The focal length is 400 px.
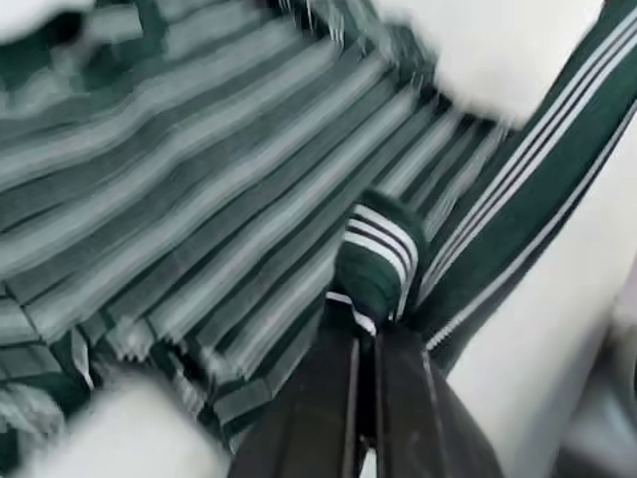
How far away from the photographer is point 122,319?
0.198 metres

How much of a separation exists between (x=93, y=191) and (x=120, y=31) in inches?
5.56

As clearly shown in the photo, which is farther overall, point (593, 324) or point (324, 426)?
point (593, 324)

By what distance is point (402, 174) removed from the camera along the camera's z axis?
0.293m

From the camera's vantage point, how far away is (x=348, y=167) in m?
0.286

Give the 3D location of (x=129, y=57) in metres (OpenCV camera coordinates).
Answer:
(-0.125, -0.119, 0.299)

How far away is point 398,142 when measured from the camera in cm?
31.0

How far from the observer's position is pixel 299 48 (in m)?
0.347

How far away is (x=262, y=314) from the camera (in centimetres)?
21.2

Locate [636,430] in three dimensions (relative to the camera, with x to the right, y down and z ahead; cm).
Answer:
(18.8, 11.3, 21.1)

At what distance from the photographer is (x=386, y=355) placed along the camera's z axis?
0.072 meters

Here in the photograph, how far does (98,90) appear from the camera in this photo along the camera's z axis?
27.7 cm

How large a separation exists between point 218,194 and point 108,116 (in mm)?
83

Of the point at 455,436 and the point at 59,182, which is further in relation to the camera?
the point at 59,182

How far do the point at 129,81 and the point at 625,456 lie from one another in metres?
0.388

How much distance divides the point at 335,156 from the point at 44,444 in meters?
0.225

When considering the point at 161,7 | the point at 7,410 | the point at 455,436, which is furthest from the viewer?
the point at 161,7

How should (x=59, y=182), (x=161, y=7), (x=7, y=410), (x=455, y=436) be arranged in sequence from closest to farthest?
(x=455, y=436), (x=7, y=410), (x=59, y=182), (x=161, y=7)

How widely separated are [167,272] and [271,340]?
64 mm

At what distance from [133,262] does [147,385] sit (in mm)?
65

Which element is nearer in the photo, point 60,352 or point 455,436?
point 455,436

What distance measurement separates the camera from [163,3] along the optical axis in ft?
1.117

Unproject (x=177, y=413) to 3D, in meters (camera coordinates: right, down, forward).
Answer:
(-0.064, 0.079, 0.180)
